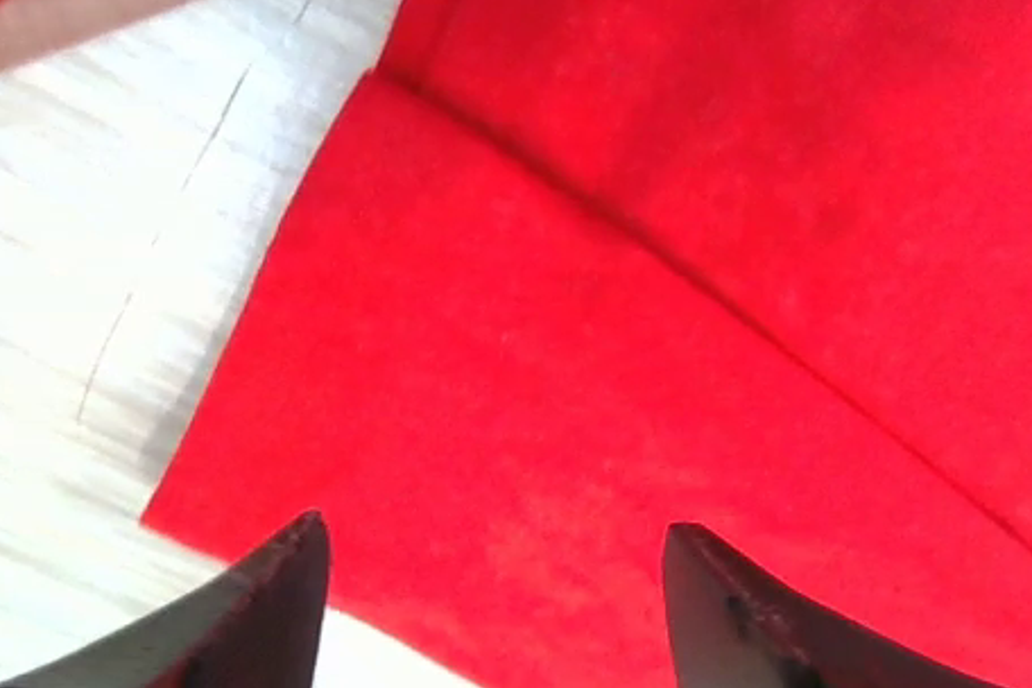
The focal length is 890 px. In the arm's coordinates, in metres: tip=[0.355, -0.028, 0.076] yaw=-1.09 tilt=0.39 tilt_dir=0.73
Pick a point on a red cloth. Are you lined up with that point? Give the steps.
Red cloth: at (795, 216)
Where the gripper would land: (531, 375)
Error right in the image ≈ 0.052 m
Error up in the image ≈ 0.039 m
Image right, in the arm's axes = (cos(yaw), sin(yaw)) = (cos(-1.09), sin(-1.09)) = (0.462, -0.887)
Image up, in the arm's axes = (-sin(yaw), cos(yaw)) = (0.887, 0.462)
Move = error right · image right + error up · image up = 0.052 · (0.462, -0.887) + 0.039 · (0.887, 0.462) = (0.059, -0.028) m
Goal = tip + move = (0.355, -0.028) + (0.059, -0.028) = (0.414, -0.056) m
Distance to move = √(0.059² + (-0.028)²) = 0.065 m
Lined up (within 0.02 m)? 0.065 ≥ 0.02, so no
